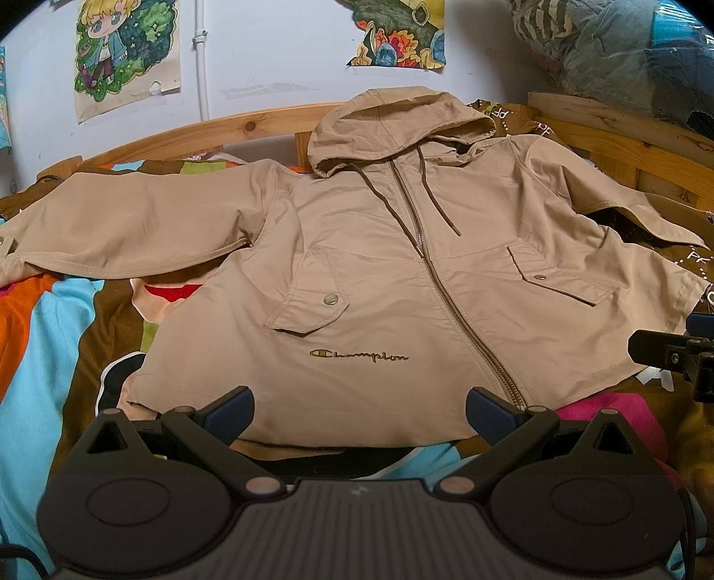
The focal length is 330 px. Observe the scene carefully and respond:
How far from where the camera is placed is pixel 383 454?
19.1 centimetres

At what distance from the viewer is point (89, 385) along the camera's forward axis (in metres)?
0.209

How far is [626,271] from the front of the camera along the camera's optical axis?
11.50 inches

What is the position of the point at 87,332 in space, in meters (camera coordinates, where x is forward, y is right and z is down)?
(0.230, -0.255, 0.021)

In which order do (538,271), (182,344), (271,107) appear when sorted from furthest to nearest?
(271,107), (538,271), (182,344)

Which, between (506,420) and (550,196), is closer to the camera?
(506,420)

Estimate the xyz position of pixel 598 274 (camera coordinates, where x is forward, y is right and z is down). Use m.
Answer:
(0.327, 0.287, -0.042)

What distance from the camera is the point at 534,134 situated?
1.556 feet

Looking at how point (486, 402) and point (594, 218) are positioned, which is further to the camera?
point (594, 218)

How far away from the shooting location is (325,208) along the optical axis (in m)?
0.458

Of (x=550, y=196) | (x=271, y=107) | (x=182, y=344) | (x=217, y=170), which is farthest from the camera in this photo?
(x=271, y=107)

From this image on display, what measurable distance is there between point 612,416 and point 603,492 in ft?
0.125

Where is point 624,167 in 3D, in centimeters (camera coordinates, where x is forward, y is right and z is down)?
(44.1, 50.2, -27.1)

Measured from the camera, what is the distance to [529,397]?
0.211 meters

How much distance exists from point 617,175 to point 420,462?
2.115 ft

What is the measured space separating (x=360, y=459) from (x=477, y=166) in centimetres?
48.7

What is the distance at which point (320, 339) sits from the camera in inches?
10.81

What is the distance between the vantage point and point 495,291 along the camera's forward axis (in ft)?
1.100

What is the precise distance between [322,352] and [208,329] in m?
0.102

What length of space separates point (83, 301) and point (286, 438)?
256 mm

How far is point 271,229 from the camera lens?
398 millimetres

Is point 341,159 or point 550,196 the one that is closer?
point 550,196

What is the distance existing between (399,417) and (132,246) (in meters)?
0.356
